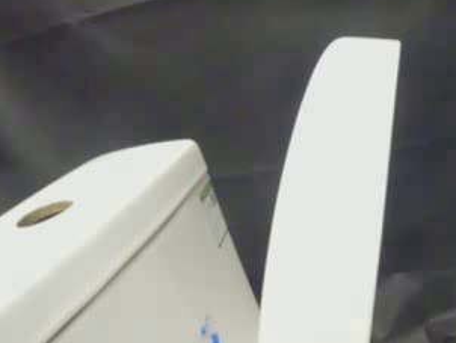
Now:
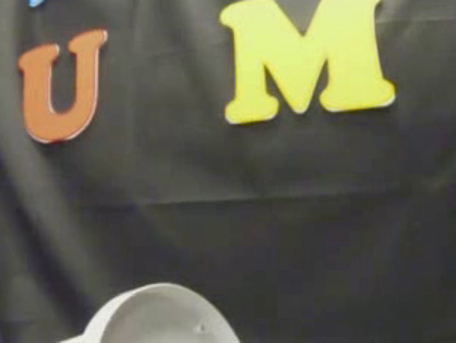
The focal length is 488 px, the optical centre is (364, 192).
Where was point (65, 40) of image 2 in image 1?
out of view
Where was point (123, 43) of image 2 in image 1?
out of view
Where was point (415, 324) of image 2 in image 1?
[446, 126]
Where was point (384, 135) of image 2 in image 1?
out of view
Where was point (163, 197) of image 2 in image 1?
[103, 7]
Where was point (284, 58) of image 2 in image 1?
out of view
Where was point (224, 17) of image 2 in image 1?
out of view
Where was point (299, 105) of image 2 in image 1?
out of view
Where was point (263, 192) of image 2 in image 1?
out of view
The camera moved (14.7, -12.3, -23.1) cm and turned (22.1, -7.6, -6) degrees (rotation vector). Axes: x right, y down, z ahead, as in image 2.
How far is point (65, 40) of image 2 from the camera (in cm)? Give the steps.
Match in image 1: out of view, so can't triangulate
Estimated depth ≈ 107.4 cm
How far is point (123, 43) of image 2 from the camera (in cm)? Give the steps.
Match in image 1: out of view, so can't triangulate
Estimated depth ≈ 106.5 cm
